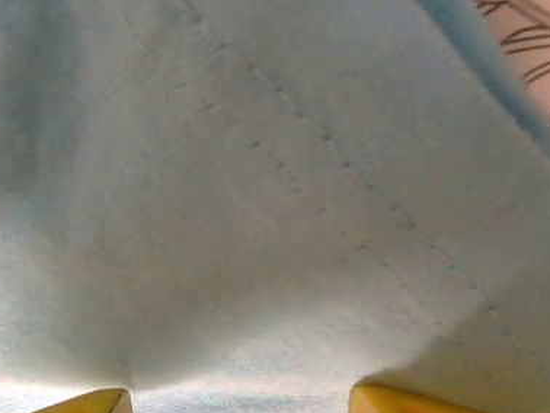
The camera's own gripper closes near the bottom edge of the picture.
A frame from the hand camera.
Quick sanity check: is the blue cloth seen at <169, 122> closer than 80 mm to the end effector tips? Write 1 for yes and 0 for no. 1
